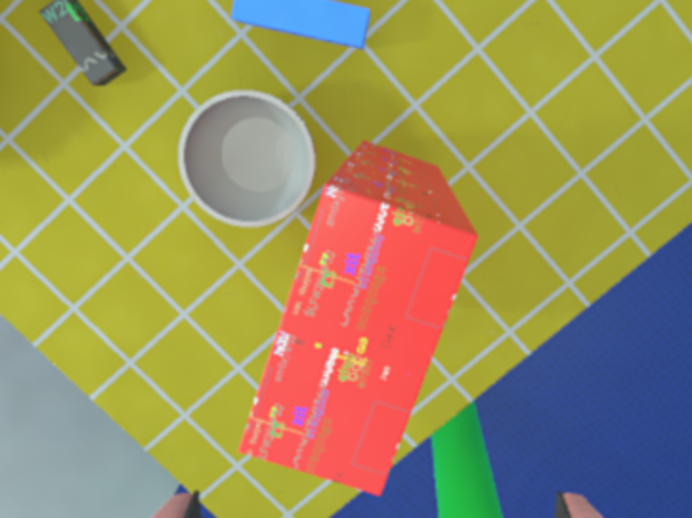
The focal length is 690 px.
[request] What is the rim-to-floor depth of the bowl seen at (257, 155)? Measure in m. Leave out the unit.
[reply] 0.037
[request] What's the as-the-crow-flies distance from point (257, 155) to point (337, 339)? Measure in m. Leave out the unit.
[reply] 0.258
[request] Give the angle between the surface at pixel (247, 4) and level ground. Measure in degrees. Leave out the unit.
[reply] 0
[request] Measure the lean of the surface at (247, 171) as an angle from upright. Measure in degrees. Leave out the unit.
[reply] 90
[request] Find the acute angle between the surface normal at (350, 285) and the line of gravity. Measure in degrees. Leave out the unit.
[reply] 0
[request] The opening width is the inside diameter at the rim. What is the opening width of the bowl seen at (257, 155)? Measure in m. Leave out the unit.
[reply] 0.078
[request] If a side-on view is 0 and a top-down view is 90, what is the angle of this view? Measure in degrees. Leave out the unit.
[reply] 76
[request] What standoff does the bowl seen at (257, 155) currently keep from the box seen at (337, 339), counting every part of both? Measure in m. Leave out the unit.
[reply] 0.021
